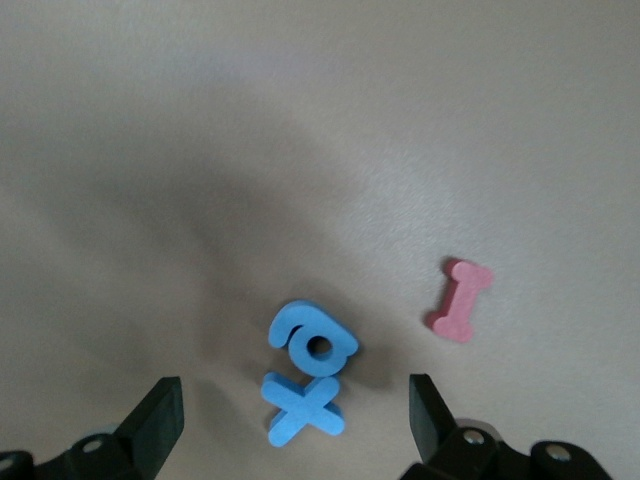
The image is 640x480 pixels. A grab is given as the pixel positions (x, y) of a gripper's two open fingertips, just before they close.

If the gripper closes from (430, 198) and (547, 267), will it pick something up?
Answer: No

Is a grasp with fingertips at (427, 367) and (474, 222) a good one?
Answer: Yes

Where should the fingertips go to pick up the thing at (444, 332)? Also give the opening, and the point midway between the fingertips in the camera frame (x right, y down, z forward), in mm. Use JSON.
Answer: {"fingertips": [[454, 235], [465, 356]], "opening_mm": 53, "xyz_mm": [58, 23, 162]}

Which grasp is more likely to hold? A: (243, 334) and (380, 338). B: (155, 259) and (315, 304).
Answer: A

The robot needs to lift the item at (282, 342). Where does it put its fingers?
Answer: [[230, 335], [386, 367]]

